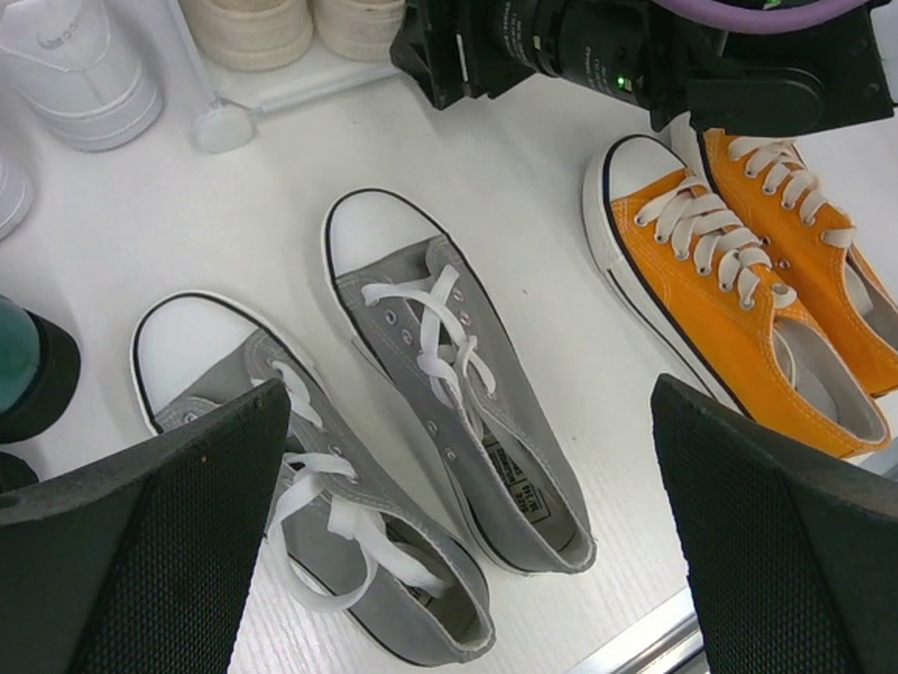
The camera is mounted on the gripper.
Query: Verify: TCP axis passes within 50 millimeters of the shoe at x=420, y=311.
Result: no
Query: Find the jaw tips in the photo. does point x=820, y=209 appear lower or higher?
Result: higher
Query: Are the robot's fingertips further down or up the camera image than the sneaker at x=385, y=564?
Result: up
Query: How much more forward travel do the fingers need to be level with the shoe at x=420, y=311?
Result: 127 millimeters
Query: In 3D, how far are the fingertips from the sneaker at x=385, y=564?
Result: 167 millimeters
